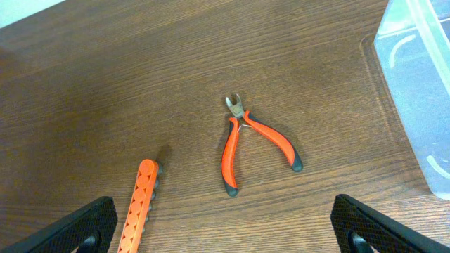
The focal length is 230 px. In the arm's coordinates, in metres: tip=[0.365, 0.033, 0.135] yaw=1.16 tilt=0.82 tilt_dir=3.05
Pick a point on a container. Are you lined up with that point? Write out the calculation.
Container: at (411, 38)
Going straight down, the gripper lands at: (270, 204)
Offset right in the picture ≈ 0.113 m
Offset up in the picture ≈ 0.110 m
Picture right, in the arm's axes = (cos(yaw), sin(yaw)) = (cos(1.16), sin(1.16)) = (0.399, 0.917)
Picture up, in the arm's axes = (-sin(yaw), cos(yaw)) = (-0.917, 0.399)
Move = offset right · picture right + offset up · picture up = 0.113 · (0.399, 0.917) + 0.110 · (-0.917, 0.399) = (-0.056, 0.148) m
New position = tip + move = (0.365, 0.033) + (-0.056, 0.148) = (0.309, 0.181) m
Distance to move = √((-0.056)² + 0.148²) = 0.158 m
Lined up (within 0.02 m)? 0.158 ≥ 0.02, so no
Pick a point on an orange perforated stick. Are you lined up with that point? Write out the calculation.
Orange perforated stick: at (148, 183)
Going straight down, the gripper lands at: (270, 204)
Offset right in the picture ≈ -0.127 m
Offset up in the picture ≈ 0.020 m
Picture right, in the arm's axes = (cos(yaw), sin(yaw)) = (cos(1.16), sin(1.16)) = (0.399, 0.917)
Picture up, in the arm's axes = (-sin(yaw), cos(yaw)) = (-0.917, 0.399)
Move = offset right · picture right + offset up · picture up = -0.127 · (0.399, 0.917) + 0.020 · (-0.917, 0.399) = (-0.069, -0.108) m
New position = tip + move = (0.365, 0.033) + (-0.069, -0.108) = (0.296, -0.075) m
Distance to move = √((-0.069)² + (-0.108)²) = 0.128 m
Lined up (within 0.02 m)? 0.128 ≥ 0.02, so no
